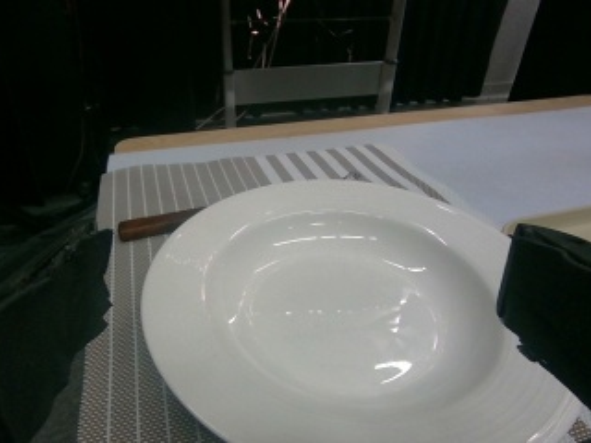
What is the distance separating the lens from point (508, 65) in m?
2.553

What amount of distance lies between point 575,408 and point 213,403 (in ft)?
0.465

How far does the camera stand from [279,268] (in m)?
0.254

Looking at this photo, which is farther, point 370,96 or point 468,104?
point 468,104

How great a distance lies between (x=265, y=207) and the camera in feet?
0.902

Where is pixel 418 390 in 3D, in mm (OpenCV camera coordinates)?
(57, 78, 190)

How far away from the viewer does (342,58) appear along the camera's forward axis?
6.520 feet

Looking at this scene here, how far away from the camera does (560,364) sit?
78 millimetres

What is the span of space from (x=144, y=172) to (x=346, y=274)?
0.221 metres

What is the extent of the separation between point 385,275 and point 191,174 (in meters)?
0.207

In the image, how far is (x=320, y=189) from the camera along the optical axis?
0.293 m

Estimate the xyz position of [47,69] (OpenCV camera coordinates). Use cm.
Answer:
(-77.5, -47.7, 118.1)

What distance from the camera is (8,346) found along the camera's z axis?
5.4cm

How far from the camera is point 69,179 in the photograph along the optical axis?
1.371 metres

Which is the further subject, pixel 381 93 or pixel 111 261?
pixel 381 93

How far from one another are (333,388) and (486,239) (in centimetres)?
13.5

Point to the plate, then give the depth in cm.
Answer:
(335,312), 23.0 cm

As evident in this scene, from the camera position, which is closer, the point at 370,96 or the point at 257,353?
the point at 257,353
